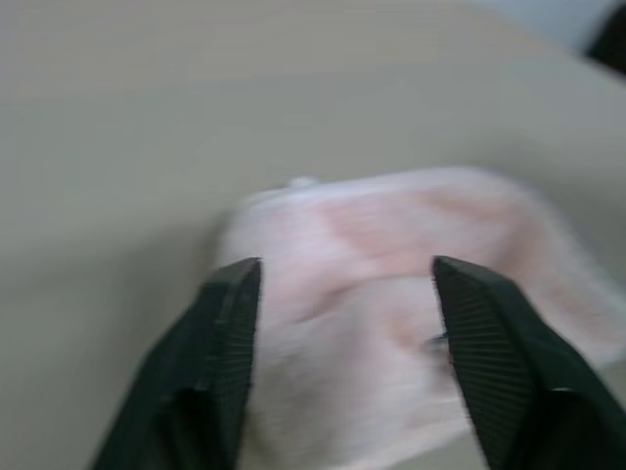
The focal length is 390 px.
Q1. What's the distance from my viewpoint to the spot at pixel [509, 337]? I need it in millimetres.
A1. Around 66 millimetres.

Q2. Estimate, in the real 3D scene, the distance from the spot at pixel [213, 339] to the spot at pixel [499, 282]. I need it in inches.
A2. Straight line: 2 inches.

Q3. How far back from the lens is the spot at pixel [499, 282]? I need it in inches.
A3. Around 3 inches.

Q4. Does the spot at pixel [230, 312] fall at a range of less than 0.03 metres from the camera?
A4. No.

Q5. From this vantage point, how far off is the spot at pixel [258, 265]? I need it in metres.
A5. 0.10 metres or so.

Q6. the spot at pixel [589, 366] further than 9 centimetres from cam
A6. No.

